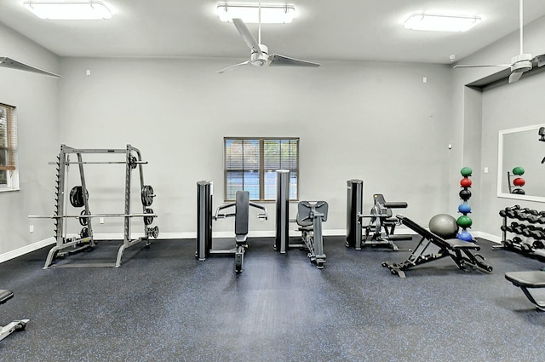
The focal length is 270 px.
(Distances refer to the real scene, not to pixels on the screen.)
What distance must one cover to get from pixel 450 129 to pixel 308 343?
5.34 metres

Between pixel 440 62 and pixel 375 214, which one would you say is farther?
pixel 440 62

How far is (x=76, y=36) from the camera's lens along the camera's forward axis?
14.2 feet

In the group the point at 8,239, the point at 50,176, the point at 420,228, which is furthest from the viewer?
the point at 50,176

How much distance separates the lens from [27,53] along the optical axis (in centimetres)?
436

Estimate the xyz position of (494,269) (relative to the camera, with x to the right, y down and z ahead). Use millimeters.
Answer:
(2988, 1193, 3645)

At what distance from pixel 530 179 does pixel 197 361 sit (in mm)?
5510

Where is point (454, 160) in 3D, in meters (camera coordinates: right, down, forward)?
(3.67, -0.41, 5.46)

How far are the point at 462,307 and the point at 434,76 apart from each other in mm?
4634

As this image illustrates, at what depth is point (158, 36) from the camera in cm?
434

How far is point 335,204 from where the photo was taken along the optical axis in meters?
5.40

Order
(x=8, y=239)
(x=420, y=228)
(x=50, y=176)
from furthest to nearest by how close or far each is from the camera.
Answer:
(x=50, y=176)
(x=8, y=239)
(x=420, y=228)

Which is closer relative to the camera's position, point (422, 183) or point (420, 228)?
point (420, 228)

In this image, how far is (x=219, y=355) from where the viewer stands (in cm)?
195

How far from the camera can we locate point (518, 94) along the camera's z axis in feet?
15.1

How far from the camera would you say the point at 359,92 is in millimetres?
5383

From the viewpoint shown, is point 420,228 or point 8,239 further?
point 8,239

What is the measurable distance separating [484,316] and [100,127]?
627 cm

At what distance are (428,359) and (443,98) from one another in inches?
206

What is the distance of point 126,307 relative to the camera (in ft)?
8.73

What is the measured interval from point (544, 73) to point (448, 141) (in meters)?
1.72

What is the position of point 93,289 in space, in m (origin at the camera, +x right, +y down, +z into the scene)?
(-2.04, 1.23, 3.07)

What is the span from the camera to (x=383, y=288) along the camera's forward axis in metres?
3.07
